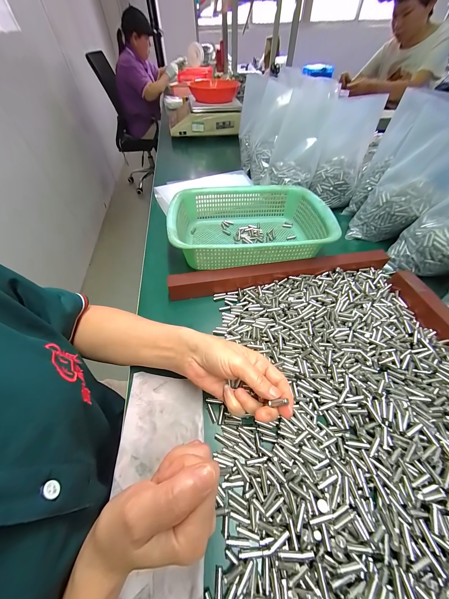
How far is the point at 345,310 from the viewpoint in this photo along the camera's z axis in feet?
1.080

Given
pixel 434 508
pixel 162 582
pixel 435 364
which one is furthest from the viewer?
pixel 435 364

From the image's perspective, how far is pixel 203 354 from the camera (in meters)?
0.220

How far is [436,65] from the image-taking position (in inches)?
37.47

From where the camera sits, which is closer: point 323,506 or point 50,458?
point 50,458

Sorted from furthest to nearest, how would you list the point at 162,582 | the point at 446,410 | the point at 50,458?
the point at 446,410 > the point at 162,582 > the point at 50,458

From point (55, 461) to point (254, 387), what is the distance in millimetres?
159

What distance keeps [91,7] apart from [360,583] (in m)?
2.893

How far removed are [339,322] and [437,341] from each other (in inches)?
5.03

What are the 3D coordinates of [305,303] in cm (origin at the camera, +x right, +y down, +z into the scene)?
(13.2, 0.7, 33.9)

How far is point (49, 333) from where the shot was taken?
0.208m

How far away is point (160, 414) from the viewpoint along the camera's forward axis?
0.250 metres

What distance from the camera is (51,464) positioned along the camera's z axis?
14.0cm

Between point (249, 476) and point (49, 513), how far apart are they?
16.2 cm

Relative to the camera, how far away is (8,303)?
0.174m

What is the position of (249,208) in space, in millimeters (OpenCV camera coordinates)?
(59, -216, 502)

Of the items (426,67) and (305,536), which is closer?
(305,536)

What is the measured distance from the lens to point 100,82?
4.718ft

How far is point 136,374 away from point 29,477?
15.3 cm

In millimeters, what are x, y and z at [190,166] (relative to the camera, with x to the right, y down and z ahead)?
(-163, -632, 1003)

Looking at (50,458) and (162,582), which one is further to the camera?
(162,582)

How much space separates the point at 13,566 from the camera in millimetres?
108

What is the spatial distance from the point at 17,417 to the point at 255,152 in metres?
0.734
